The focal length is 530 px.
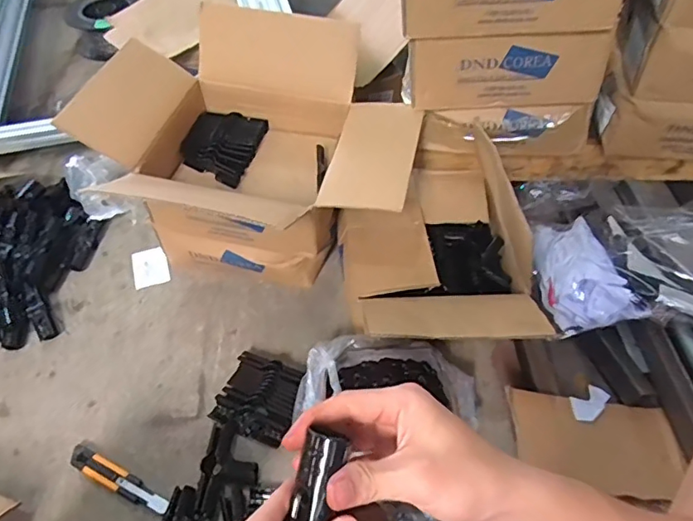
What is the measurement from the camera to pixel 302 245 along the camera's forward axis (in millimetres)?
890

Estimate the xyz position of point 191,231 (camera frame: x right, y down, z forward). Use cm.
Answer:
(-27.8, -5.3, 94.5)

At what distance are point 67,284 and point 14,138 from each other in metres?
0.41

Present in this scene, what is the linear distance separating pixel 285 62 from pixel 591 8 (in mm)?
503

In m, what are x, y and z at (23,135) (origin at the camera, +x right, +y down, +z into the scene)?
(-0.726, -0.280, 1.187)

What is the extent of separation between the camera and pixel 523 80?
861mm

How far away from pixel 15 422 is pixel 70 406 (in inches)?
3.35

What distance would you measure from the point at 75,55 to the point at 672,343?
5.507 ft

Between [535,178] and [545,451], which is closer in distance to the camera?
[545,451]

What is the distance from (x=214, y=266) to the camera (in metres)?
1.05

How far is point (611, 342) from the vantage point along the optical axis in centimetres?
88.0

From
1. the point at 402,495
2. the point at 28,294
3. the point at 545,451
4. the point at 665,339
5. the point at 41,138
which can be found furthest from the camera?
the point at 41,138

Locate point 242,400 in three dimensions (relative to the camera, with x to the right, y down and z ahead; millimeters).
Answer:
(-167, 225, 850)

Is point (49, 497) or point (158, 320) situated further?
point (158, 320)

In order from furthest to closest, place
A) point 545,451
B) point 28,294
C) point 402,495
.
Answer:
point 28,294 → point 545,451 → point 402,495

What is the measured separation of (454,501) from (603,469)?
1.929 feet

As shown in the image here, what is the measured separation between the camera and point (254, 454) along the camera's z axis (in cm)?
82.8

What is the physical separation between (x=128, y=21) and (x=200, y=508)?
1.25 metres

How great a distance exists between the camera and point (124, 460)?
0.82m

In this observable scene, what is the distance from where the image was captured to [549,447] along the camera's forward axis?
0.76 metres

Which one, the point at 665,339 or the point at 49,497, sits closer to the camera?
the point at 49,497

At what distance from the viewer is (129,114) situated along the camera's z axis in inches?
34.88

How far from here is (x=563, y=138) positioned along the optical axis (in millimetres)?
952
